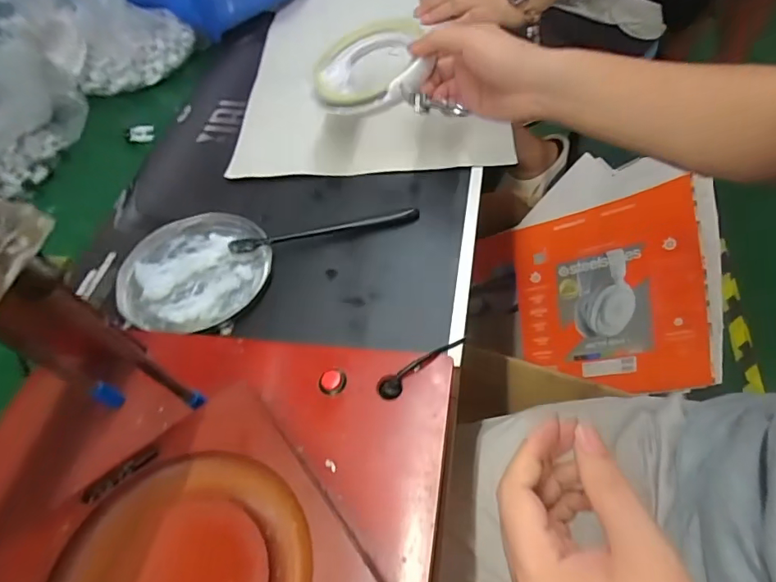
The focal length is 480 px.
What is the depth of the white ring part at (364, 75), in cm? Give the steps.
Opposite edges: (315, 64), (433, 64)
True size ~ 11.7 cm
Size in pixels = 433 - 315 = 118 px
Distance = focal length * true size / size in pixels = 480 * 11.7 / 118 = 47.6 cm
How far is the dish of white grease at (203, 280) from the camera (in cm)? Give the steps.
Opposite edges: (117, 273), (270, 273)
True size ~ 14.0 cm
Size in pixels = 270 - 117 = 153 px
Distance = focal length * true size / size in pixels = 480 * 14.0 / 153 = 43.9 cm
